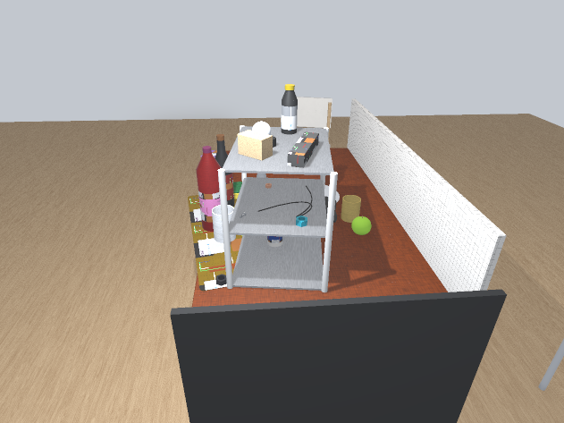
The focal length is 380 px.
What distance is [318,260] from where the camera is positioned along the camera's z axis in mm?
1250

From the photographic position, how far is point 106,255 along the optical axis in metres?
2.666

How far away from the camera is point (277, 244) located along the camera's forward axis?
131.2cm

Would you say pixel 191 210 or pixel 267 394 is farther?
pixel 191 210

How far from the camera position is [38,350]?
76.85 inches

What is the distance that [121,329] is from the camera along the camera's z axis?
2.077 metres

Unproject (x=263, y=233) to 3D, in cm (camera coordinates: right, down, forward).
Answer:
(-5.2, 6.1, 104.4)

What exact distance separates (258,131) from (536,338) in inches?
76.69

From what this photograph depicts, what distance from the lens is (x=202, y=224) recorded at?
4.665 feet

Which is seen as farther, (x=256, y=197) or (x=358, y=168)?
(x=358, y=168)

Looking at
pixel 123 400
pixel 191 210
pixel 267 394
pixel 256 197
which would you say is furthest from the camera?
pixel 123 400

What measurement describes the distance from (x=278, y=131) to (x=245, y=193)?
9.10 inches

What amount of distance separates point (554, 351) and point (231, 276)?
1862 millimetres

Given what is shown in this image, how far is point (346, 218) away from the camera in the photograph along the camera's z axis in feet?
4.845

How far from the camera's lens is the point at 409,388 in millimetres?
1047

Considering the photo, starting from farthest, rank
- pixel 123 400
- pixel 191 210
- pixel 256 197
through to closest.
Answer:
1. pixel 123 400
2. pixel 191 210
3. pixel 256 197

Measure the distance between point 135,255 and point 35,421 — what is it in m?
1.198

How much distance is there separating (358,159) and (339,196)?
1.444 ft

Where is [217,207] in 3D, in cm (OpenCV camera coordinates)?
(-22.9, -1.3, 135.1)

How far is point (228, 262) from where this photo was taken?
1.087m

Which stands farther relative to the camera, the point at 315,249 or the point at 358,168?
the point at 358,168

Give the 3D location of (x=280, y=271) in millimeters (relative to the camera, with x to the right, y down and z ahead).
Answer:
(-6, 189, 1199)

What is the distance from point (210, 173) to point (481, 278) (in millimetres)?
873
